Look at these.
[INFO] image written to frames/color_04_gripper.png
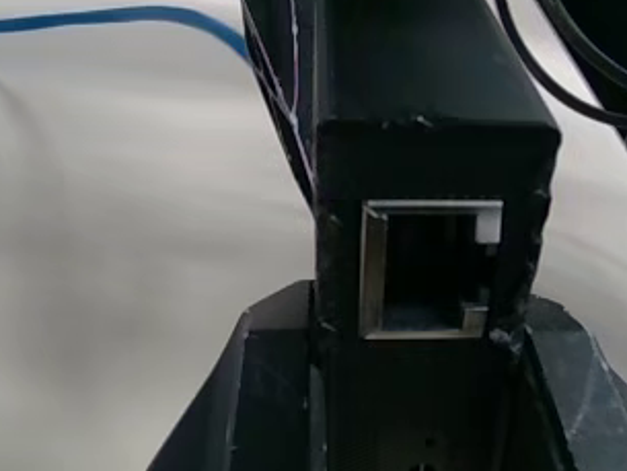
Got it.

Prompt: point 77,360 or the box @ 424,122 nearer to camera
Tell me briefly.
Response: That would be the box @ 424,122.

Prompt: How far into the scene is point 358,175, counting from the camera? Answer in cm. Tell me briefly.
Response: 7.0 centimetres or so.

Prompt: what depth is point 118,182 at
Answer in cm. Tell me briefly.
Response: The depth is 29.7 centimetres.

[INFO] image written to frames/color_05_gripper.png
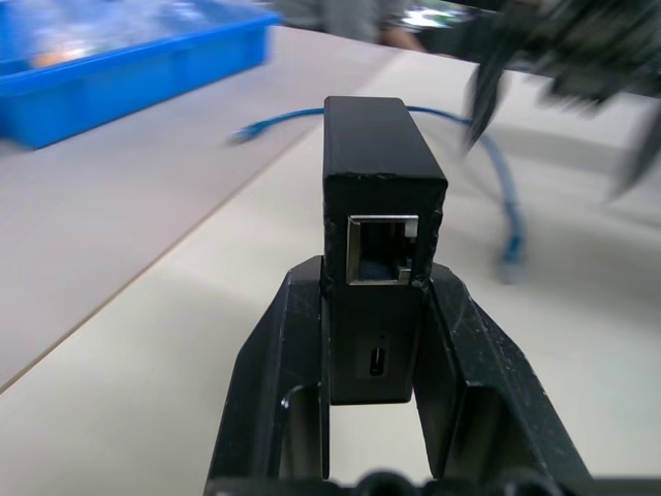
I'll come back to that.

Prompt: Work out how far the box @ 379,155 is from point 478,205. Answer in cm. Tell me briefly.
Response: Close to 24.6 centimetres.

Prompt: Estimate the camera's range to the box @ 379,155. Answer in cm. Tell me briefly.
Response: I'd say 7.4 centimetres.

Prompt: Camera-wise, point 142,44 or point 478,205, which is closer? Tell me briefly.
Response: It's point 478,205.

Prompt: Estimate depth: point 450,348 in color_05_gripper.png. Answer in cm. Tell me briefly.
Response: That's 6.5 centimetres.

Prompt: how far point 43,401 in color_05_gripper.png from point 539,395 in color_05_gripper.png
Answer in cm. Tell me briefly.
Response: About 19.3 centimetres apart.

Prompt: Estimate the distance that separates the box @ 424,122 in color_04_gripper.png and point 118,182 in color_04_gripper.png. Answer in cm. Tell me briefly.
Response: I get 24.3 centimetres.

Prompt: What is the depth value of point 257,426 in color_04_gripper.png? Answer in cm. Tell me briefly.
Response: Its depth is about 6.8 centimetres.

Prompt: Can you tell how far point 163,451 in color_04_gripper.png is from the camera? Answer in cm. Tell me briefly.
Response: I'd say 6.9 centimetres.

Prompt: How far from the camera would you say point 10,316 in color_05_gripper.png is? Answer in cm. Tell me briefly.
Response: 20.1 centimetres.

